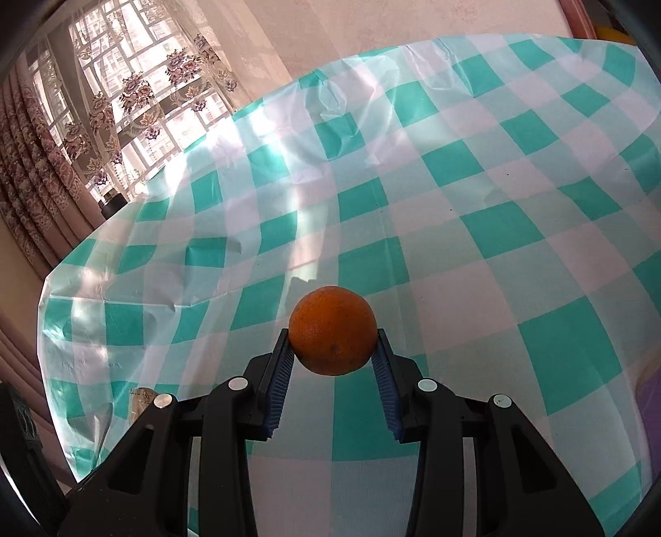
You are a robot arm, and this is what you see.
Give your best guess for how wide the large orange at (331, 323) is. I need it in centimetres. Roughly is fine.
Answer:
Something like 4 centimetres.
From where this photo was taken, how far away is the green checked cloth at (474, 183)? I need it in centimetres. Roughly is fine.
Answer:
Depth: 21 centimetres.
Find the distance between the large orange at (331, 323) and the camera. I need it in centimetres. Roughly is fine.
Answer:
Its depth is about 10 centimetres.
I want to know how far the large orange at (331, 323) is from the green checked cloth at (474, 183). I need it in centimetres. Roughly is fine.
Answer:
I get 21 centimetres.
